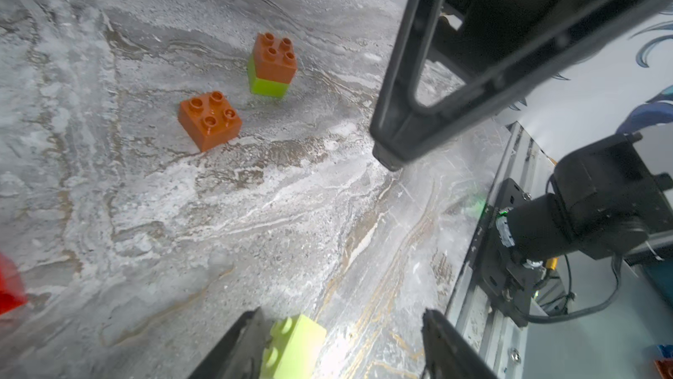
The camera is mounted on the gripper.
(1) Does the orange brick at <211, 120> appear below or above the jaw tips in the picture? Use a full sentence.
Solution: The orange brick at <211, 120> appears above the jaw tips in the picture.
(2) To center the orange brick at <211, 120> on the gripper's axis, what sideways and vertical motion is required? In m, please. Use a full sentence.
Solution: Aligning the claw with the orange brick at <211, 120> in gripper coordinates takes 0.094 m left and 0.025 m up.
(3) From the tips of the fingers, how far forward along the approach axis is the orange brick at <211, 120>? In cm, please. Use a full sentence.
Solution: To be level with the orange brick at <211, 120>, the gripper must still advance 13.0 cm.
